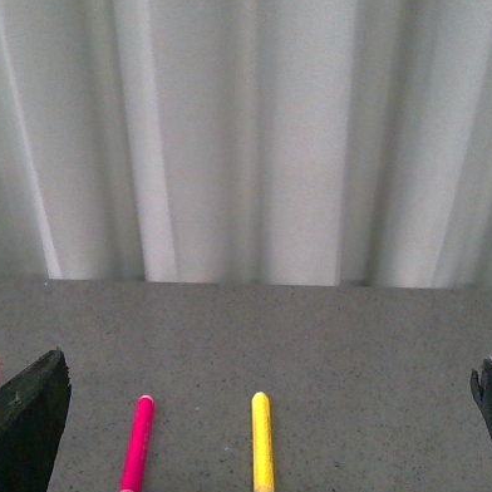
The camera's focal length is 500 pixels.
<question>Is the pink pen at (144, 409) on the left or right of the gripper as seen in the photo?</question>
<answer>left</answer>
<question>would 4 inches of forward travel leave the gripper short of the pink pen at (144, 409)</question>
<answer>yes</answer>
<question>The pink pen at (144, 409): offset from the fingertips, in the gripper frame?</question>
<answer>3.1 inches left, 10.7 inches down and 9.4 inches forward</answer>
